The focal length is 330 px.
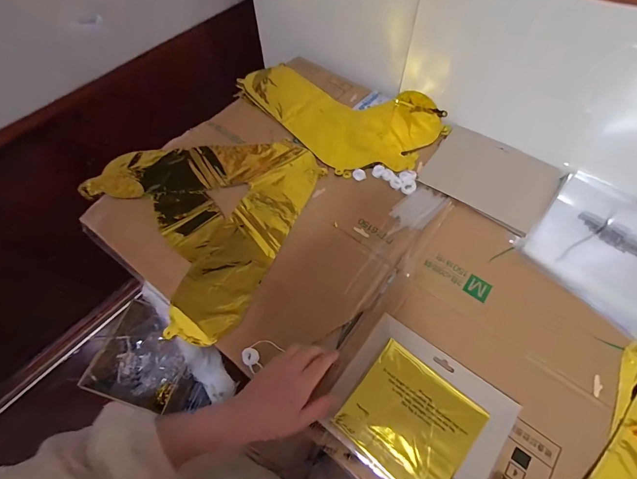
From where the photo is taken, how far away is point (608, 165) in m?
0.556

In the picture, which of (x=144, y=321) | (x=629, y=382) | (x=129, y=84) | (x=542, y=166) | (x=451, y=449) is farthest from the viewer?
(x=144, y=321)

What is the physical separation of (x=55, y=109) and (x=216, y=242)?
22.61 inches

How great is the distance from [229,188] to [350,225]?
8.75 inches

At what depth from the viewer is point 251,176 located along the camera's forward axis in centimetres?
58.8

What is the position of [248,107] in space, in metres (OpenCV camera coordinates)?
(-0.148, -0.280, 0.702)

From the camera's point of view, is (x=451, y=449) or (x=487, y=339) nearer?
(x=451, y=449)

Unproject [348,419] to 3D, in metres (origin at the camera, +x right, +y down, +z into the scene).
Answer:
(0.037, 0.219, 0.402)

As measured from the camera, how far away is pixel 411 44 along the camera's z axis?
60.2cm

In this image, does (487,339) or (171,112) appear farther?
(171,112)

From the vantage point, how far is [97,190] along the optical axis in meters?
0.599

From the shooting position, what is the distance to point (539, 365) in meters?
0.424

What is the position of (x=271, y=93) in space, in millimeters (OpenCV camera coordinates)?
(-102, -318, 723)

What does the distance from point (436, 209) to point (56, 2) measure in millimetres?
831

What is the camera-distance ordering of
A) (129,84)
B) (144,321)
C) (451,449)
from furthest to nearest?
(144,321) → (129,84) → (451,449)

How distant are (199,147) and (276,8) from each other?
51.8 centimetres

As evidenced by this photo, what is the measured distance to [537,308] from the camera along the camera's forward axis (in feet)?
1.506

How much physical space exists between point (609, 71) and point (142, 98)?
103.7 cm

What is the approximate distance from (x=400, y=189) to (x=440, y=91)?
229mm

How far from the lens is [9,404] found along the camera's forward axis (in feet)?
3.940

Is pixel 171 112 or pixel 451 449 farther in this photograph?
pixel 171 112

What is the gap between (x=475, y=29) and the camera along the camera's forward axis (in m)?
0.562

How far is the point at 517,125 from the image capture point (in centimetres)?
60.9
